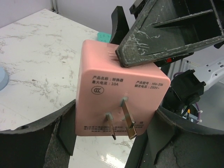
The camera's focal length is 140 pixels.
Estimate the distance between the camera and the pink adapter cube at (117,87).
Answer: around 9.0 cm
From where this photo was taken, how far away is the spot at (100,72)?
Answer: around 8.1 cm
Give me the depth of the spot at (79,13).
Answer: around 76.3 cm
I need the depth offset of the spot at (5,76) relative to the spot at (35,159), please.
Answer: around 36.3 cm
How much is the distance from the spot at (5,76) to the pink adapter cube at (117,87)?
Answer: around 48.7 cm
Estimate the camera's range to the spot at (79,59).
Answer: around 56.5 cm
